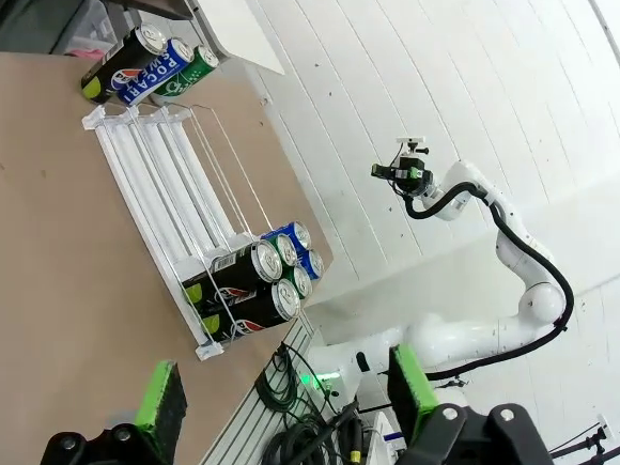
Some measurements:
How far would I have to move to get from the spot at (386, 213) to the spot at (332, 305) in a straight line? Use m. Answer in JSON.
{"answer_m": 0.62}
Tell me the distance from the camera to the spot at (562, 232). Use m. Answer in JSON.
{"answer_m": 1.79}
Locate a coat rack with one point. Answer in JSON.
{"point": null}
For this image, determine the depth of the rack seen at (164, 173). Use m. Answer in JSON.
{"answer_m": 0.58}
